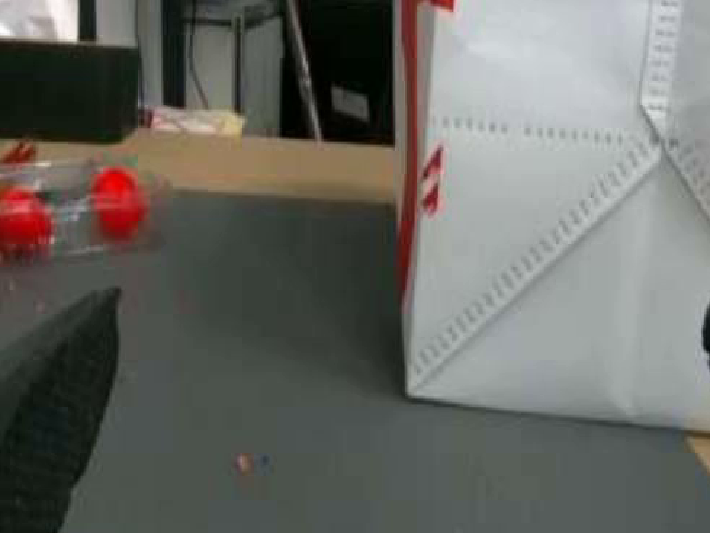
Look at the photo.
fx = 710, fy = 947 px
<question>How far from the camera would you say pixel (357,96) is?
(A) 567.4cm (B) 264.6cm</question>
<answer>(B)</answer>
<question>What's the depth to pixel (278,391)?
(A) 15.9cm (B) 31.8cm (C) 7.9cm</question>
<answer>(B)</answer>
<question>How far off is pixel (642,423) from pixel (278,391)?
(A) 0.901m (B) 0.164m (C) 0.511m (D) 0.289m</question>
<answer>(B)</answer>
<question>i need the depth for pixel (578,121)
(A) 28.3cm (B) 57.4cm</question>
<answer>(A)</answer>
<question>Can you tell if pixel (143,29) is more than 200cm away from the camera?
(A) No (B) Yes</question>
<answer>(A)</answer>
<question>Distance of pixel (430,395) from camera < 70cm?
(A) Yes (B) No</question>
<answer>(A)</answer>
